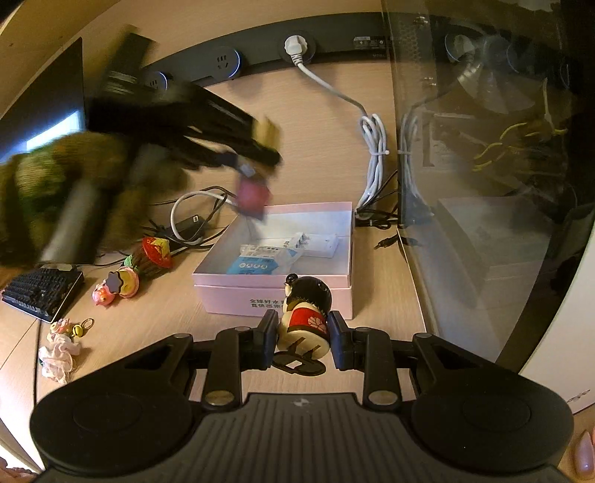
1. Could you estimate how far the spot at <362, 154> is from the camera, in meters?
0.441 meters
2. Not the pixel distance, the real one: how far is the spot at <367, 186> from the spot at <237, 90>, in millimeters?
283 millimeters
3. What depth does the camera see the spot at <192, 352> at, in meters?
0.085 meters
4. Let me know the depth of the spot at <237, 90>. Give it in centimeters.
41.7 centimeters
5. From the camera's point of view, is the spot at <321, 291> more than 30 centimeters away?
no
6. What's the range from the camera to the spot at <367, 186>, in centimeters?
45.3 centimeters
